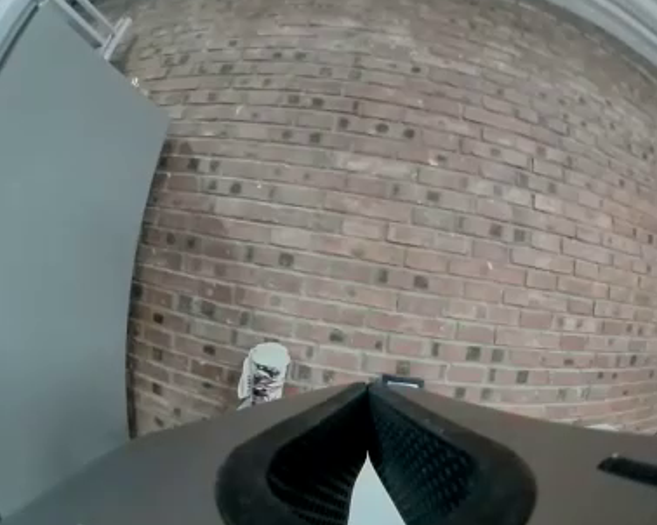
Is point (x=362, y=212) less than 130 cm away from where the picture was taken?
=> yes
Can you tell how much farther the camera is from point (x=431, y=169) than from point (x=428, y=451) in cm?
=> 58.1 cm
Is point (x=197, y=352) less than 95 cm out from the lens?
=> yes
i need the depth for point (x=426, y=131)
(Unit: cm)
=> 65.2 cm
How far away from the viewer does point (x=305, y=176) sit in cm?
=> 68.1 cm
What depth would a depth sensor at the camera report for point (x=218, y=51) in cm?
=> 73.4 cm
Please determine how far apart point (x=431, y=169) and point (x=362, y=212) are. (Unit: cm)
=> 22.7 cm
